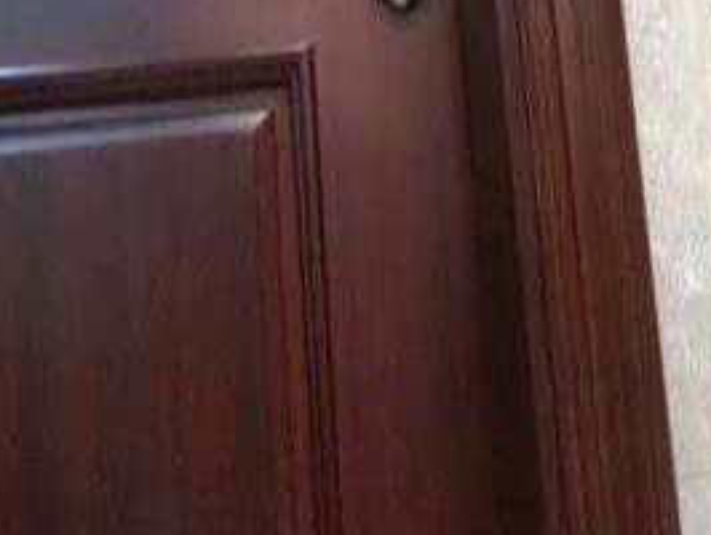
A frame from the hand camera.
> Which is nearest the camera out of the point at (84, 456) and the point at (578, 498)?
The point at (578, 498)
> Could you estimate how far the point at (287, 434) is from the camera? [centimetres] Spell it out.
Sixty-one centimetres
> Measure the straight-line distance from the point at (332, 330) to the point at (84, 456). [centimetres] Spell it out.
Nineteen centimetres
